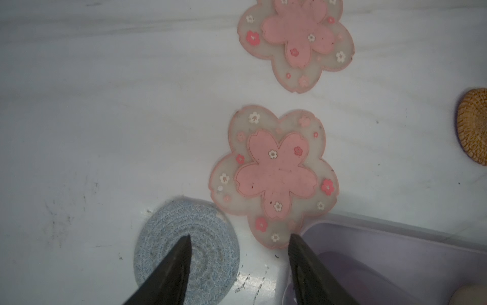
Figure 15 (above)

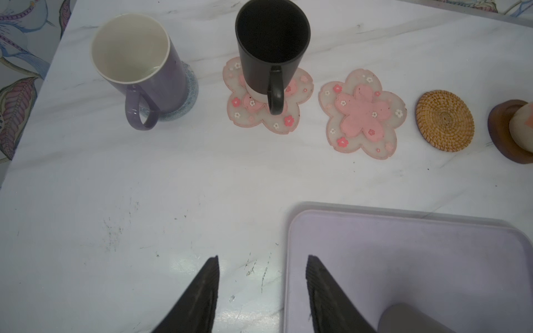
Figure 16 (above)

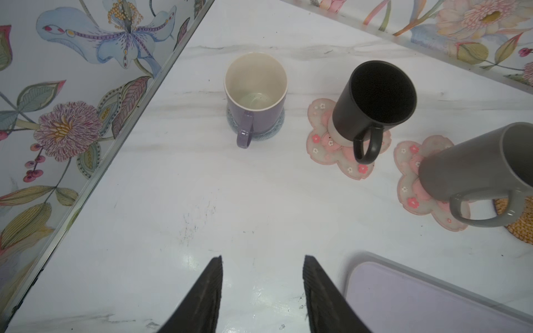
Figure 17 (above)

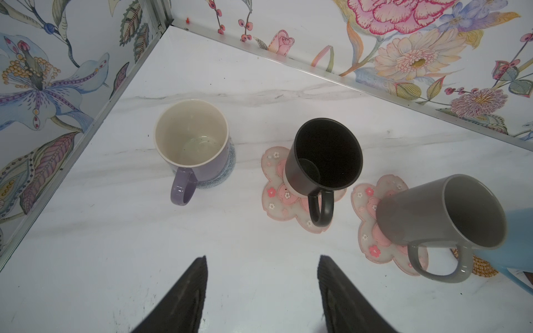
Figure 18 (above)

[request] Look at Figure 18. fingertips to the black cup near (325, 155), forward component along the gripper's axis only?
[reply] about 0.197 m
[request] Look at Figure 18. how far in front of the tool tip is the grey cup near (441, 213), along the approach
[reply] about 0.102 m
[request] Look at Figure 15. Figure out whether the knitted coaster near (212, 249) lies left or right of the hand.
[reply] left
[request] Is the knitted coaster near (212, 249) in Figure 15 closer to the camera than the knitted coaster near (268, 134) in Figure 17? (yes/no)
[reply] yes
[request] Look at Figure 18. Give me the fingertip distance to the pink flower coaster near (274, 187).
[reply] about 0.214 m
